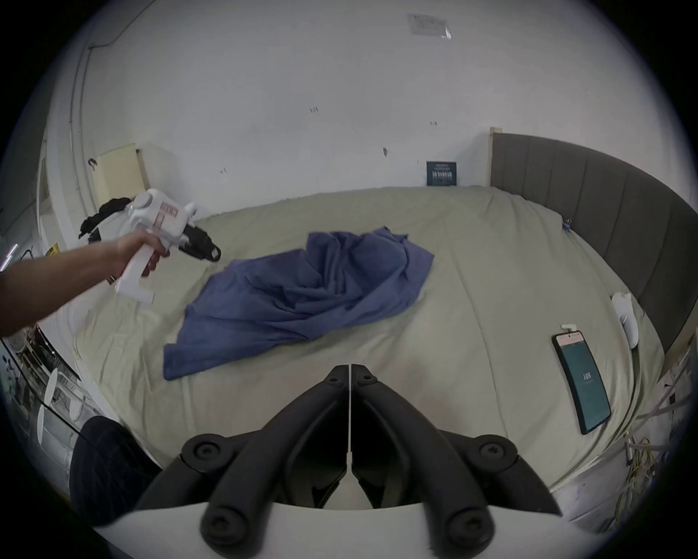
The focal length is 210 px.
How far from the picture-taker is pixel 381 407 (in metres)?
0.069

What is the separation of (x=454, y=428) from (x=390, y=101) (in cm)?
122.6

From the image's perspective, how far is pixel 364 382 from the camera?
0.086 meters

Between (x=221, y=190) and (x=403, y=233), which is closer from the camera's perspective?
(x=403, y=233)

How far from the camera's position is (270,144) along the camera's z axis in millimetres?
941

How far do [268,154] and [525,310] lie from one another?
128.9 cm

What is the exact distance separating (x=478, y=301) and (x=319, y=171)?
1044mm

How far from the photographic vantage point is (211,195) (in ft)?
3.706

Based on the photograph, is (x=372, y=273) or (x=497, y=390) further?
(x=372, y=273)

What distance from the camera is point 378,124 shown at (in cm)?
85.9

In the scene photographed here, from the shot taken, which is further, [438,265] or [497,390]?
[438,265]

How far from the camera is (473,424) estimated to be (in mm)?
158

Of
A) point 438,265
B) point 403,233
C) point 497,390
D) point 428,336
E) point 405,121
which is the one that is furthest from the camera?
point 405,121

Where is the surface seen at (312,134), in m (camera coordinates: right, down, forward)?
(-0.193, -0.770, 0.910)

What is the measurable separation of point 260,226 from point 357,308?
0.597 metres

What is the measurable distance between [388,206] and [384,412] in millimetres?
702

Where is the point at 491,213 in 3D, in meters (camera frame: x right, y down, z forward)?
(0.451, -0.210, 0.533)

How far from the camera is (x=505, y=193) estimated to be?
672 millimetres

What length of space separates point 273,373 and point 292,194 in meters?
1.102

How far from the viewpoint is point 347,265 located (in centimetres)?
33.8

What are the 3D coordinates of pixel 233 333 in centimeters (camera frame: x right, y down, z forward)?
(-18.6, 8.7, 29.1)

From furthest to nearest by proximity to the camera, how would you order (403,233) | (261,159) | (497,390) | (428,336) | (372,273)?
(261,159) > (403,233) > (372,273) > (428,336) > (497,390)

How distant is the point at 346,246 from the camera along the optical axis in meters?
0.346
